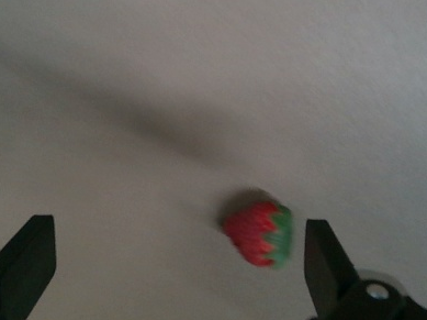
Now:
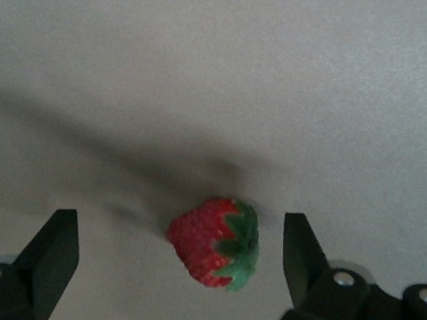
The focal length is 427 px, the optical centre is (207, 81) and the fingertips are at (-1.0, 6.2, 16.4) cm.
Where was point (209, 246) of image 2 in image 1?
[257, 237]
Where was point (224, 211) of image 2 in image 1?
[269, 211]
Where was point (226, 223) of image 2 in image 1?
[271, 220]
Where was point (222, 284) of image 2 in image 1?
[266, 264]
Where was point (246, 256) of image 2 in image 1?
[286, 245]
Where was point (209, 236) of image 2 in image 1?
[257, 229]
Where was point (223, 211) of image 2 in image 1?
[268, 211]
